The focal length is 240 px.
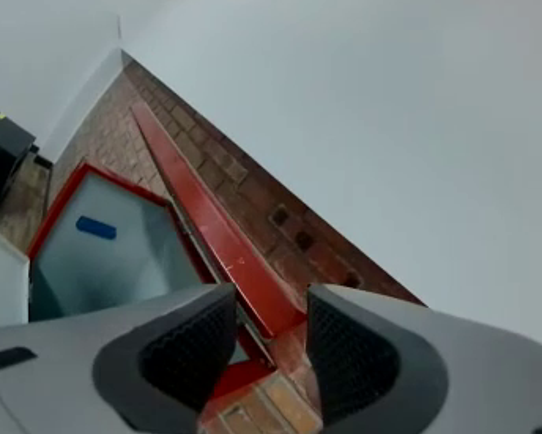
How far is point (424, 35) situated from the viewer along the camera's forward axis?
306mm

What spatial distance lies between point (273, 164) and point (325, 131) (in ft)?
0.332

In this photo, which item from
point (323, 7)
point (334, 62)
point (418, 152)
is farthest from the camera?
point (323, 7)

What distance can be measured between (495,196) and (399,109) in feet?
0.590

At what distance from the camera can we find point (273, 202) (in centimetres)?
53.1

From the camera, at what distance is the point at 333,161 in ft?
1.107

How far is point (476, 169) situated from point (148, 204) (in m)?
0.502

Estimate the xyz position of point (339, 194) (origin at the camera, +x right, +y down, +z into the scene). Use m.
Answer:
(0.094, -0.028, 0.320)

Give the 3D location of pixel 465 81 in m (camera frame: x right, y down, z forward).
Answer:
(0.297, -0.188, 0.260)

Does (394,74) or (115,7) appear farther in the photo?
(115,7)

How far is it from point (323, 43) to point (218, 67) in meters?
0.322

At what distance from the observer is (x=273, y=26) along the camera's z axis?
52.4cm

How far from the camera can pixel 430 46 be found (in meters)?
0.297

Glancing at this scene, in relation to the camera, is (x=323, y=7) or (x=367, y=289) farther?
(x=323, y=7)

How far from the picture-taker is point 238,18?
2.114 ft

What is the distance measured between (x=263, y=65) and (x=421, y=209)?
1.503ft

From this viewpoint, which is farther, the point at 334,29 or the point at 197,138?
the point at 197,138

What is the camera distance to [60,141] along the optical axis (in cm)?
181.6

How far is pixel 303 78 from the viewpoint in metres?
0.413

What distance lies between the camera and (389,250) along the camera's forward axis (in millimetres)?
271

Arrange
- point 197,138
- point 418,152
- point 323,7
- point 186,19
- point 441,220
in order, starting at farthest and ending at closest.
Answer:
point 186,19, point 197,138, point 323,7, point 418,152, point 441,220

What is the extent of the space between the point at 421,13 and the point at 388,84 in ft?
0.705

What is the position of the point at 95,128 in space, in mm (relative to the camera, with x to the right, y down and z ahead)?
(-1307, -590, 1447)
